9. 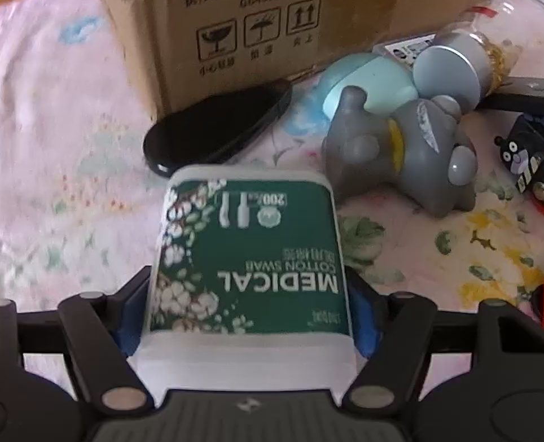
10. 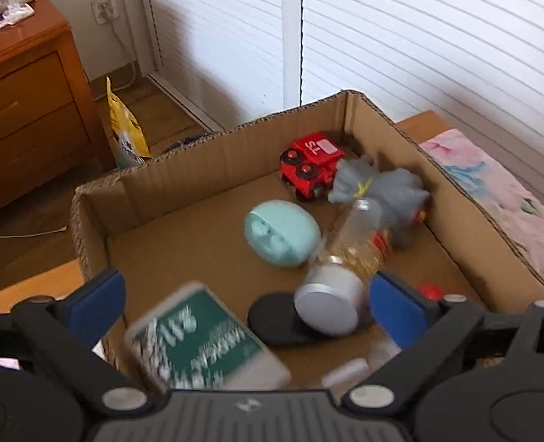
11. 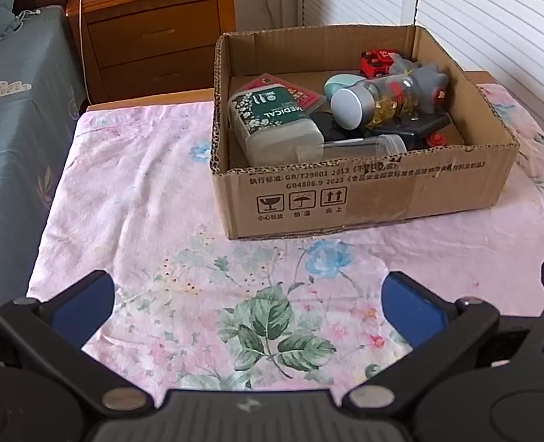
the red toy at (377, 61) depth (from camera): 45.1 cm
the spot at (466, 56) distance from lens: 67.5 cm
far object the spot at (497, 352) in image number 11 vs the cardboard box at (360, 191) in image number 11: The cardboard box at (360, 191) in image number 11
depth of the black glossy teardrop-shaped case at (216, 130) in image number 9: 19.4 cm
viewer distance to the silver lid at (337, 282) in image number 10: 23.4 cm
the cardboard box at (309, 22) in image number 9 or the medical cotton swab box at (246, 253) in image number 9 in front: The medical cotton swab box
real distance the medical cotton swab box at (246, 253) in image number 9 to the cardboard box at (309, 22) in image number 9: 14.1 cm
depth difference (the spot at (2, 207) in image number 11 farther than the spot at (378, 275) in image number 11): 19.6 cm
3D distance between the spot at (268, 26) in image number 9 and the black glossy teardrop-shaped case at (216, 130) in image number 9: 5.8 cm
